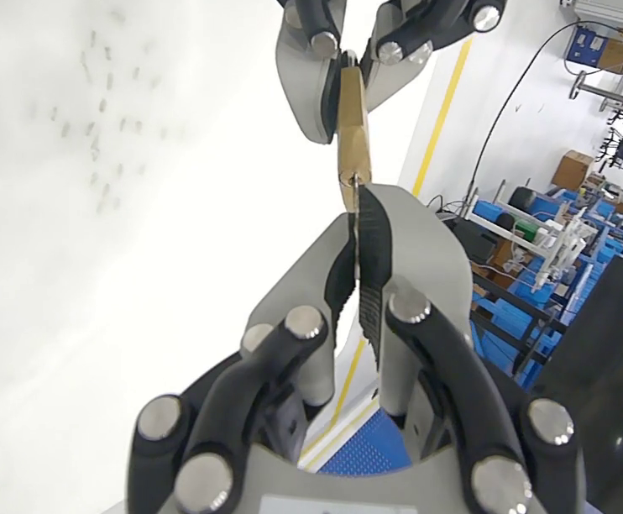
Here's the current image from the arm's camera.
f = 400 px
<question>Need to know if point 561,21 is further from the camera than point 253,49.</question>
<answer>yep</answer>
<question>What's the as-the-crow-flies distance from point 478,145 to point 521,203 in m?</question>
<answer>The distance from point 478,145 to point 521,203 is 1.32m.</answer>
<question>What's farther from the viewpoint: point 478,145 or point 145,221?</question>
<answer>When point 478,145 and point 145,221 are compared by camera distance, the farther is point 478,145.</answer>
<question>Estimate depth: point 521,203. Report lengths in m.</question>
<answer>The estimated depth of point 521,203 from the camera is 3.71m.</answer>
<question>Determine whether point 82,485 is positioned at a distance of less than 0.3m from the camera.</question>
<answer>nope</answer>
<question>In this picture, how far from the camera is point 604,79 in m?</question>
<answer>The range from the camera to point 604,79 is 3.84m.</answer>
